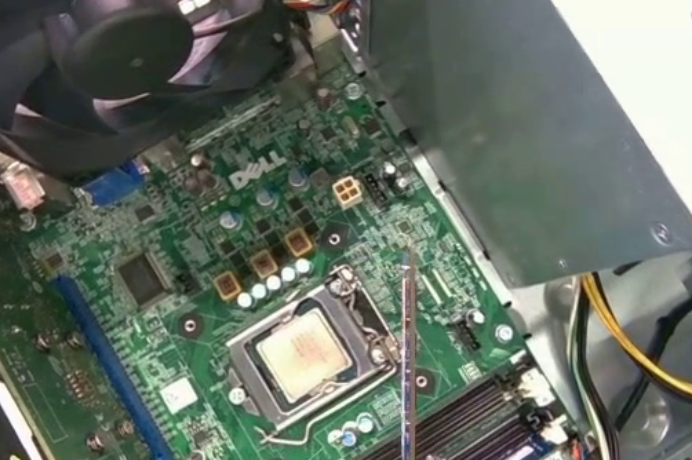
Sanity check: how long is the CPU socket really? No need to be exact.
68 millimeters

is the CPU socket thinner than 30 millimeters across
(Y/N)
N

Out of the motherboard and the fan, which is closer in?
The fan

The CPU socket is how far from the camera? No need to be exact.
238 millimeters

